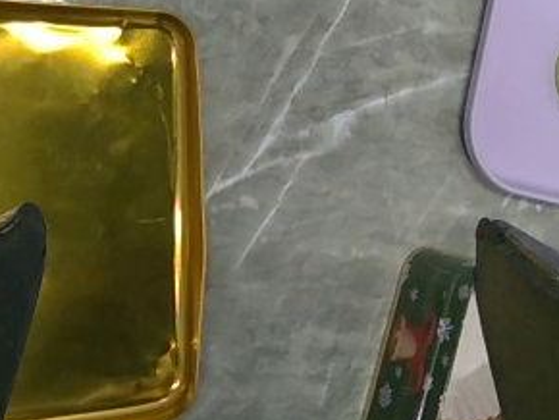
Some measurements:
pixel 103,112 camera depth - 31.0 cm
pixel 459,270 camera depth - 33.1 cm
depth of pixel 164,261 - 32.7 cm
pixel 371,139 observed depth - 35.6 cm
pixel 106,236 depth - 31.8 cm
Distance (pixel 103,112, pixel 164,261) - 6.8 cm
